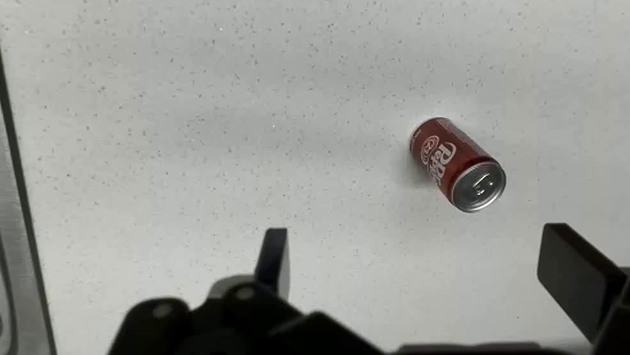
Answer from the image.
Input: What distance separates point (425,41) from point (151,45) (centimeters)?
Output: about 25.3 cm
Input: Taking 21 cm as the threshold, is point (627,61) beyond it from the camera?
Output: yes
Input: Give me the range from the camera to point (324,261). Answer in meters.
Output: about 0.573 m
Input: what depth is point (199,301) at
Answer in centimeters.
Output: about 56.3 cm
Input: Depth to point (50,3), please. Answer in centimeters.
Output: about 37.7 cm
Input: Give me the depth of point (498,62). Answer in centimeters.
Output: about 48.4 cm
